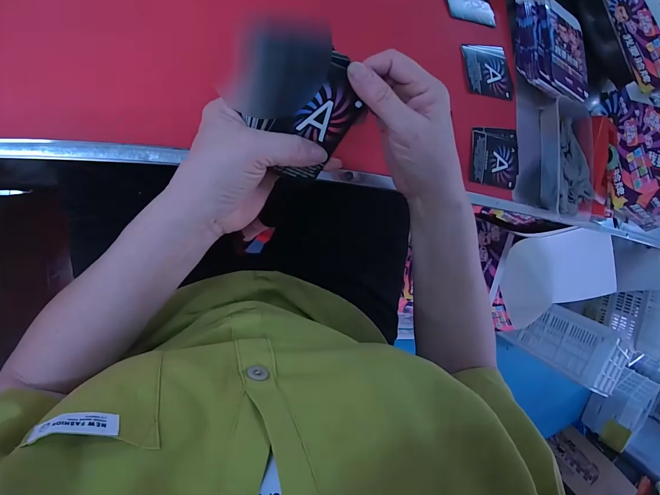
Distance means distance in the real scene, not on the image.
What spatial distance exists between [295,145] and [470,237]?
0.515 ft

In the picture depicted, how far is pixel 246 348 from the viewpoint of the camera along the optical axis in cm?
21.5

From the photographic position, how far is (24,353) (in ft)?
0.634

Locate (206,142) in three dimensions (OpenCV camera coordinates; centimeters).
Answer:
(-7.9, -6.9, 21.7)

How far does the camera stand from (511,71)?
385mm

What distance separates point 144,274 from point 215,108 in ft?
0.413

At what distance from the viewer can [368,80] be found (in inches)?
8.66

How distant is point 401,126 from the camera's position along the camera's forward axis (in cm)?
22.7

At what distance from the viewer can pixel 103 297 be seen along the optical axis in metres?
0.210

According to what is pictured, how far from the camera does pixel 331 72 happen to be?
0.222 m

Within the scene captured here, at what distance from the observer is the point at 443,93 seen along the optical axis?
230 millimetres

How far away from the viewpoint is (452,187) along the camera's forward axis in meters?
0.249

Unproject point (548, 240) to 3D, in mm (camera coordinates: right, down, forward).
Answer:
(543, -10, 756)

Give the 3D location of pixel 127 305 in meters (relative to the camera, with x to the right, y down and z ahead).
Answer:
(-0.138, 0.042, 0.217)
